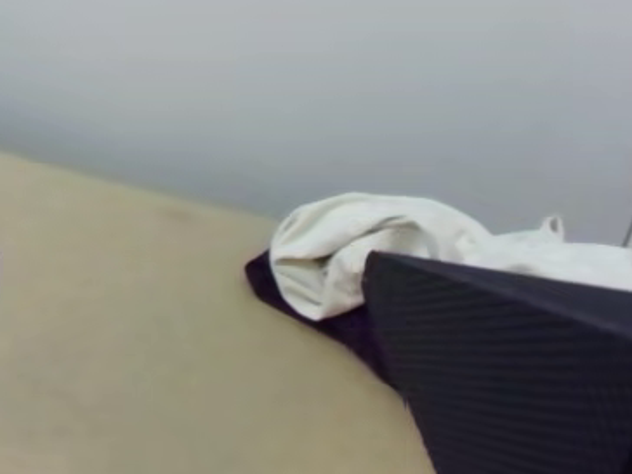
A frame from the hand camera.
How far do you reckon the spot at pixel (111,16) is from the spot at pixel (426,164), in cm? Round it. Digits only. 36
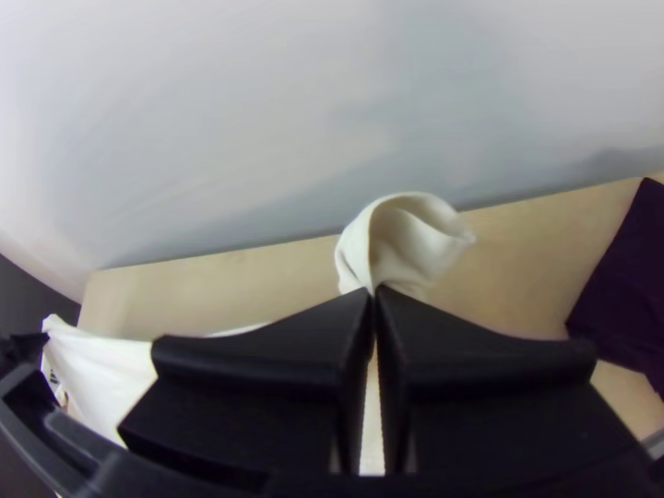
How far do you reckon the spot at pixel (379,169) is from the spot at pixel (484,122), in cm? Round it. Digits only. 12
